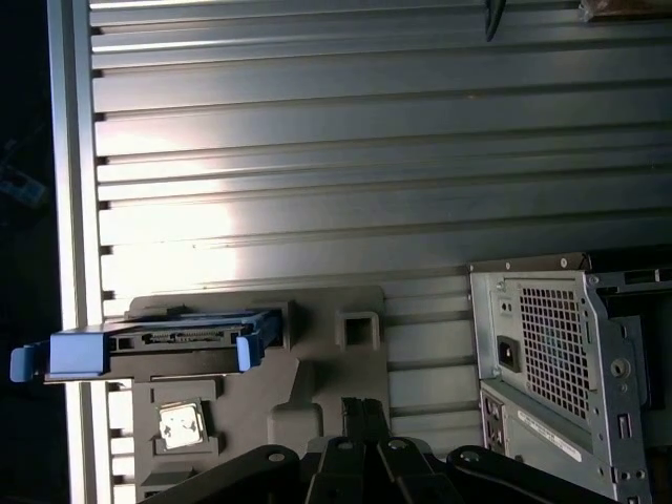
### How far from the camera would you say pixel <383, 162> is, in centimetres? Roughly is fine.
37 centimetres.

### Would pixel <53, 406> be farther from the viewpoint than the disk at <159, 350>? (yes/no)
Yes.

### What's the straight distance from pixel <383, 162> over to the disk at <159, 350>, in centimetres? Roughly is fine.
25 centimetres.

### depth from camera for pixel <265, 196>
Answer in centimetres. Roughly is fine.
37 centimetres.

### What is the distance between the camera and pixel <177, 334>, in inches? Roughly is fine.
8 inches.

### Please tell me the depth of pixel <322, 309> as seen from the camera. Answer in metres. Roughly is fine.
0.36 metres.

